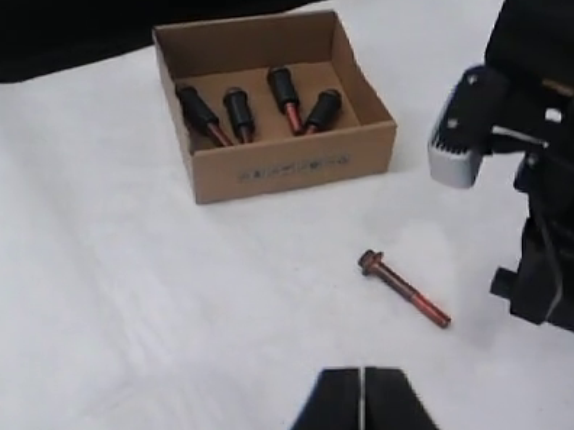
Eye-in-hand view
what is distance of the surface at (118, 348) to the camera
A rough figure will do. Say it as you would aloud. forty-four centimetres
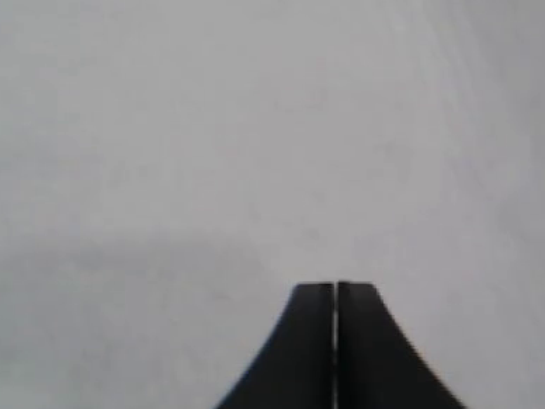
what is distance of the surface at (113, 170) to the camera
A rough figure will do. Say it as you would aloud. twenty-one centimetres
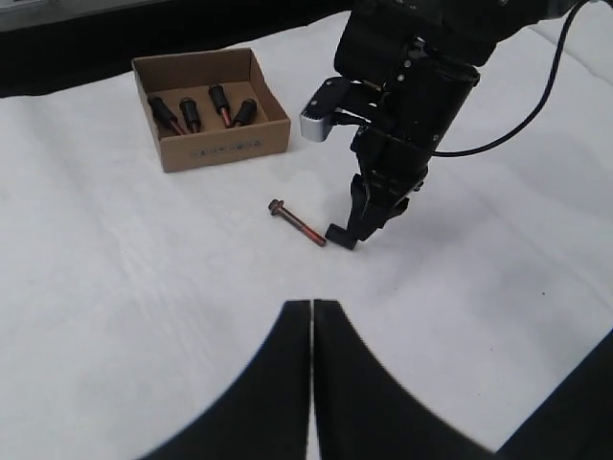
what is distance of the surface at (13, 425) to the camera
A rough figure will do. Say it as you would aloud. thirty-six centimetres
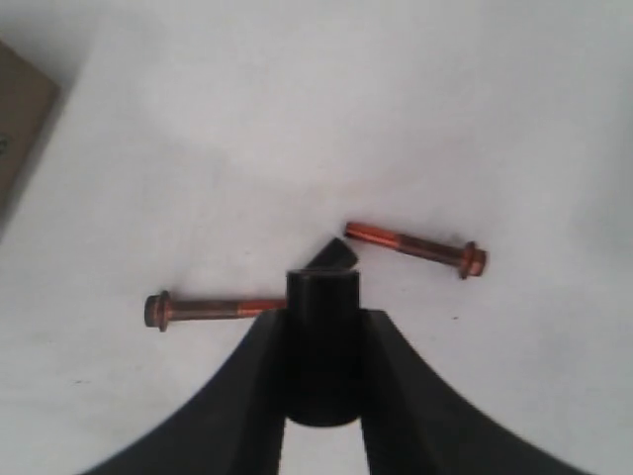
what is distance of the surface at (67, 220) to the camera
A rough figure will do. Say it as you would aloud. twenty-five centimetres
